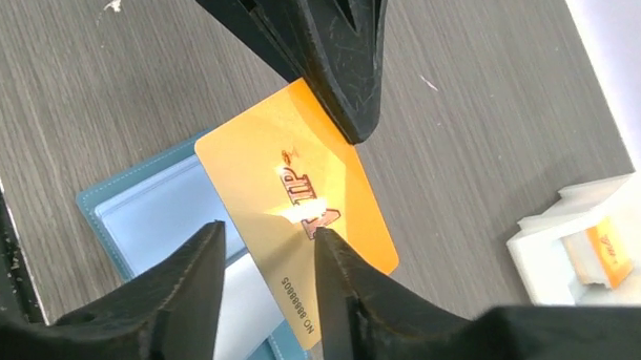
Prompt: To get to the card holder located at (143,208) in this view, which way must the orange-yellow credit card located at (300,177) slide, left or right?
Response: left

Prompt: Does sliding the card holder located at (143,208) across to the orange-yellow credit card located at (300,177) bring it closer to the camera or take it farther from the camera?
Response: closer

